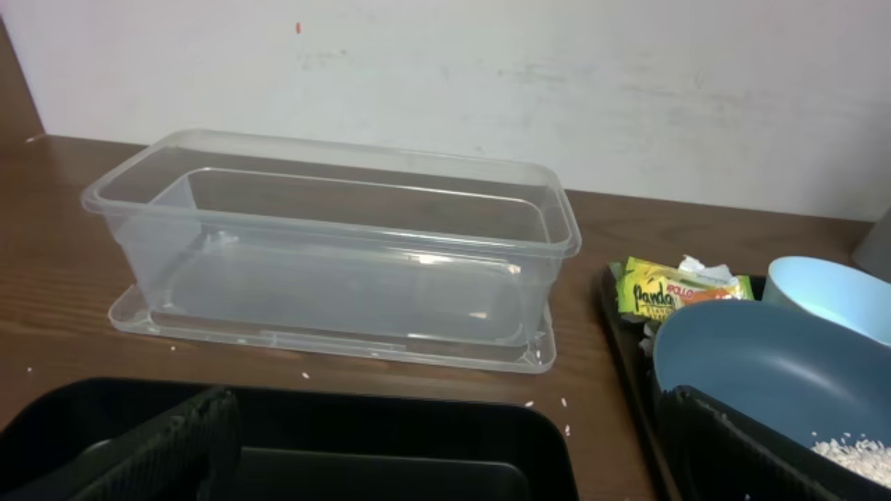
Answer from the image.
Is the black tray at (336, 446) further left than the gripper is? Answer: Yes.
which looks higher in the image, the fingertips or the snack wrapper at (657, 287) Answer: The snack wrapper at (657, 287).
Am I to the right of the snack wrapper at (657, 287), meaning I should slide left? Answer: No.
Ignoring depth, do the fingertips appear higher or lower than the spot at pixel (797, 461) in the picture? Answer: Higher.
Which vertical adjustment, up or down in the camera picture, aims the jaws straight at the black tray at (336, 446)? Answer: Down.
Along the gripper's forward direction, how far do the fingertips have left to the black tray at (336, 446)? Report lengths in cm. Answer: About 11.0 cm.
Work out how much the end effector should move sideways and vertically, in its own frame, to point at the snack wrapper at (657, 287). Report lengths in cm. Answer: Right by 16.3 cm; down by 10.6 cm.
